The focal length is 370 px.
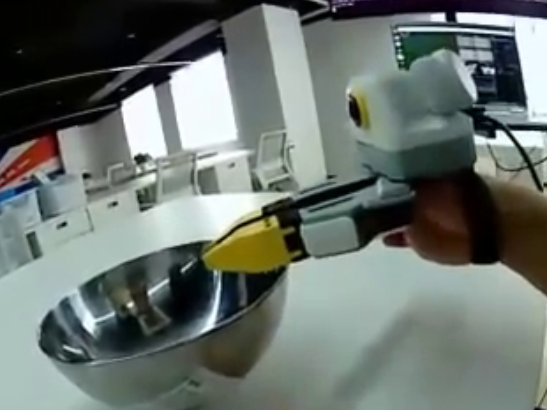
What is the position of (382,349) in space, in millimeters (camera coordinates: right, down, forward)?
(89, 115, 280)

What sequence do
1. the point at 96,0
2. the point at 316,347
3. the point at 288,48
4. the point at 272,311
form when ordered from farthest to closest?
the point at 288,48 > the point at 96,0 > the point at 316,347 > the point at 272,311

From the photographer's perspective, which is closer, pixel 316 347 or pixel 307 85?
pixel 316 347

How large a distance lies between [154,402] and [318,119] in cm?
493.2

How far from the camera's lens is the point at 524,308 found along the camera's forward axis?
0.287m

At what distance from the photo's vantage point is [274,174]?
3669 mm

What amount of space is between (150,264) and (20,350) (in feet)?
0.908

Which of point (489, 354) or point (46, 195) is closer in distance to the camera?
point (489, 354)

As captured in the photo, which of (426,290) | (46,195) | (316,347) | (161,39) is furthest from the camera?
(161,39)

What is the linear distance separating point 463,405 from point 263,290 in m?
0.176

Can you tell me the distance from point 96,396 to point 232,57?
463.7cm

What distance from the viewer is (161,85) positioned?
5.903m

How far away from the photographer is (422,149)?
8.08 inches

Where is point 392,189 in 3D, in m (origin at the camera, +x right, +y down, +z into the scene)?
(0.069, -0.011, 0.211)

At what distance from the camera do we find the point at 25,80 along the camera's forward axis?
421.8 centimetres

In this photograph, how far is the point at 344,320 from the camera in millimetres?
337

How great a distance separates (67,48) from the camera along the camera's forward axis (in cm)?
396.2

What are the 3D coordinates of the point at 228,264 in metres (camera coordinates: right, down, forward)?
(-0.028, 0.036, 0.226)

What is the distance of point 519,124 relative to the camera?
0.688 m

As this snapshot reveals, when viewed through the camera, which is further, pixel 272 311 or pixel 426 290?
pixel 426 290

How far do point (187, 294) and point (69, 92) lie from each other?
256.45 inches

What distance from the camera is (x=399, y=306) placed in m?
0.340

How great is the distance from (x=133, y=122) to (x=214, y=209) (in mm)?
6020
